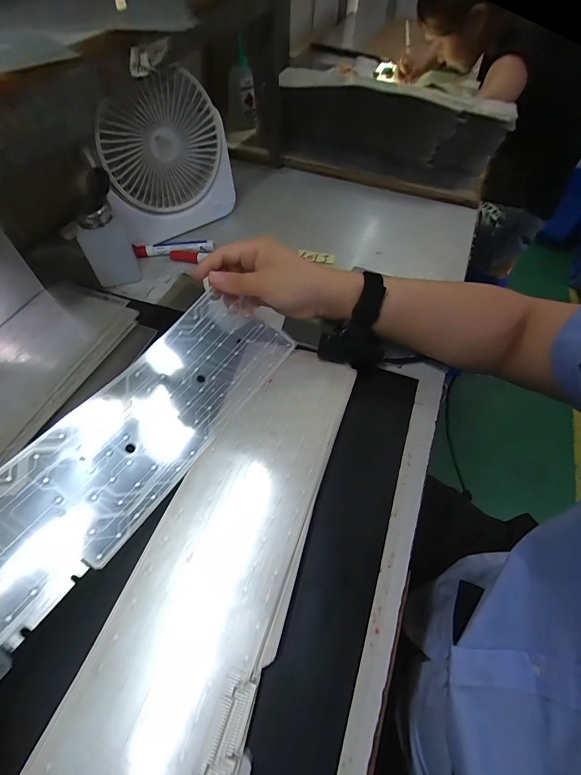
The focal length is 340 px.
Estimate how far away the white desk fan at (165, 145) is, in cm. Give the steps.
Edges: (144, 78), (183, 233)
Real size across the view ~ 21.9 cm
Size in pixels = sqrt((183 - 144)**2 + (233 - 78)**2) = 160 px
Depth = focal length * real size / size in pixels = 340 * 21.9 / 160 = 46.5 cm
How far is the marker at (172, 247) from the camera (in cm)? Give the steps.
Edges: (134, 252), (213, 245)
Real size across the view ~ 11.8 cm
Size in pixels = sqrt((213 - 134)**2 + (252 - 245)**2) = 79 px
Depth = focal length * real size / size in pixels = 340 * 11.8 / 79 = 50.8 cm
